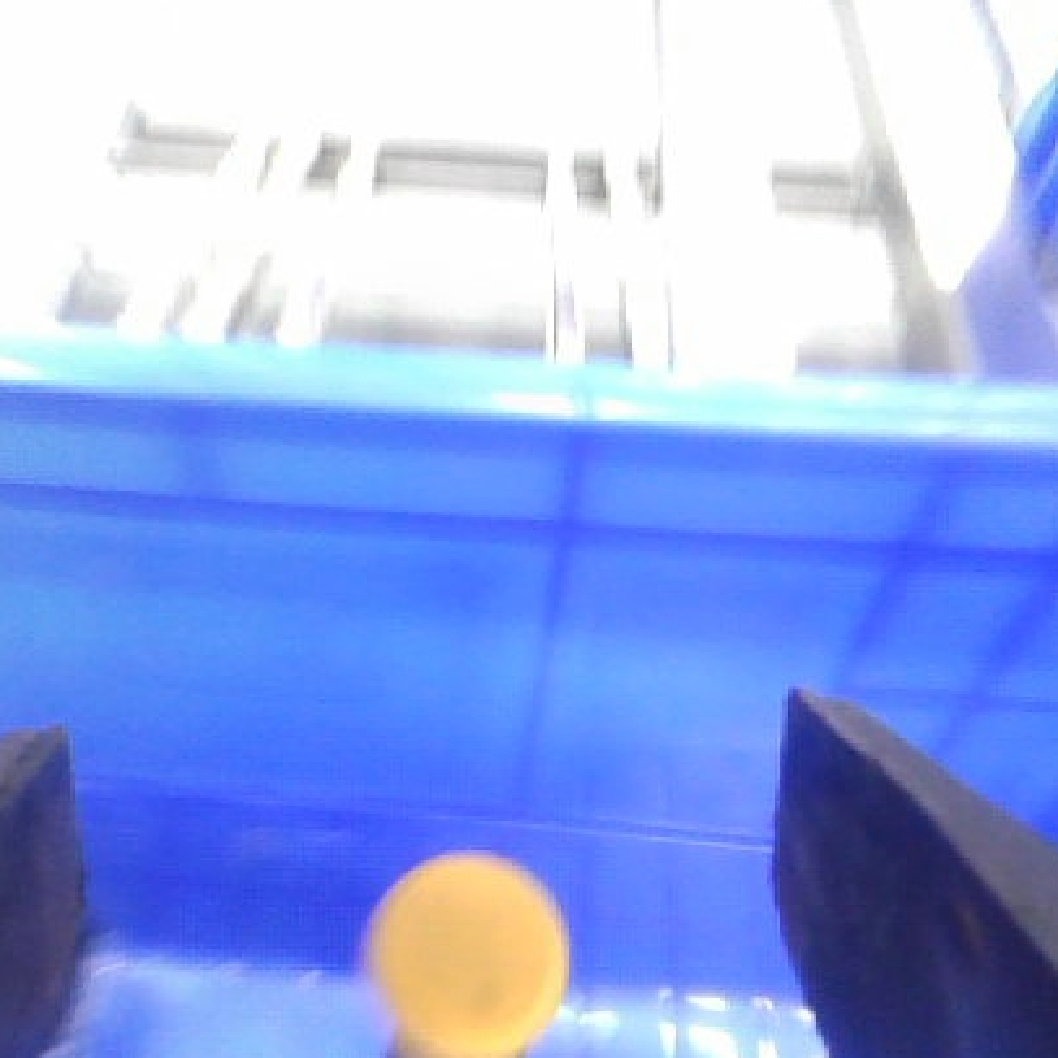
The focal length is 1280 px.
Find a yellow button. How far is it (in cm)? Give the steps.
Pixel: (469, 950)
Edge pixels: (386, 995), (565, 931)
Apparent size = sqrt((565 - 386)^2 + (995 - 931)^2) = 190 px
Physical size ≈ 3.6 cm
Distance = focal length * physical size / apparent size = 1280 * 3.6 / 190 = 24.3 cm
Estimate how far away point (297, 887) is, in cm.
33.3
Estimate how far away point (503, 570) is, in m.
0.26
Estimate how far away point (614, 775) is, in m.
0.32
